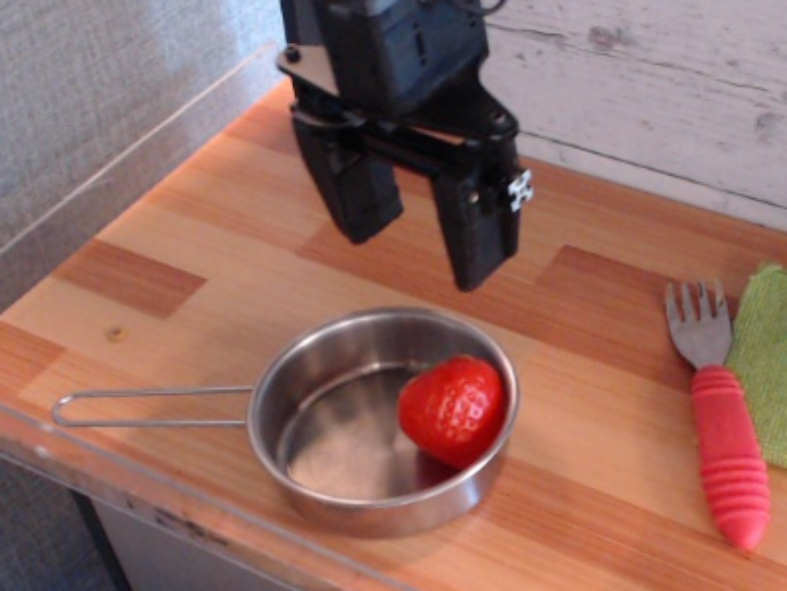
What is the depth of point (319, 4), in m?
0.364
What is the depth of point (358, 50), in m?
0.366
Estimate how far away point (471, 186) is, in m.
0.375
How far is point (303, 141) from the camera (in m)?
0.414
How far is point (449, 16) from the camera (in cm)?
37.8
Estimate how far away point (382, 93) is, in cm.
37.3
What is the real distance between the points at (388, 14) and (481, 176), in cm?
5.6
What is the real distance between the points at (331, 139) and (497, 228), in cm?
6.4
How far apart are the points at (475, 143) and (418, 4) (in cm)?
4.5
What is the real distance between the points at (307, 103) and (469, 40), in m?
0.065
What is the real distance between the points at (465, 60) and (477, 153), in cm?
3.8
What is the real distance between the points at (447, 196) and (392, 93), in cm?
3.6
